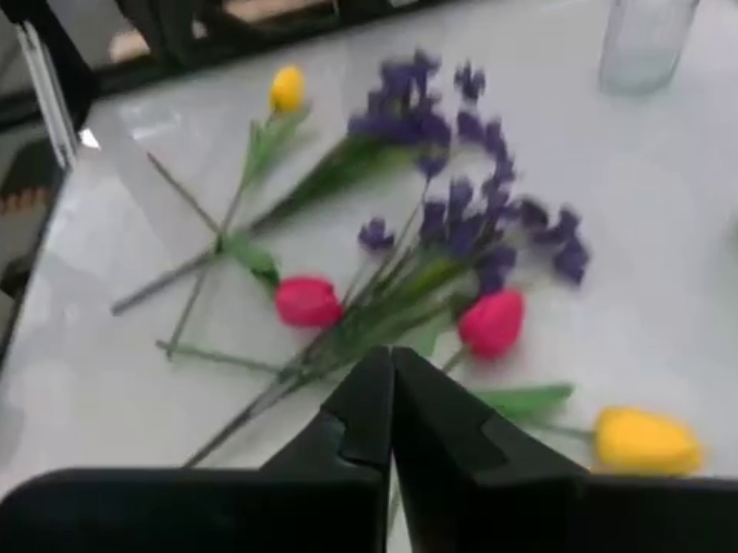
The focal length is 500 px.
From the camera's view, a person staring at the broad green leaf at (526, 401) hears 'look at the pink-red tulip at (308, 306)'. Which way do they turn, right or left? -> Left.
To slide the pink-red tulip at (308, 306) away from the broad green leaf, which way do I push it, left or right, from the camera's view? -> Left.
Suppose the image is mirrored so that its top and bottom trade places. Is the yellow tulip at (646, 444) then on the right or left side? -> Right.
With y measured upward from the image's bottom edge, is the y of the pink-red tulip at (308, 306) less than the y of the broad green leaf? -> No.
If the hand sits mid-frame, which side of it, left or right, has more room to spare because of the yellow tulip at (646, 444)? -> Left.
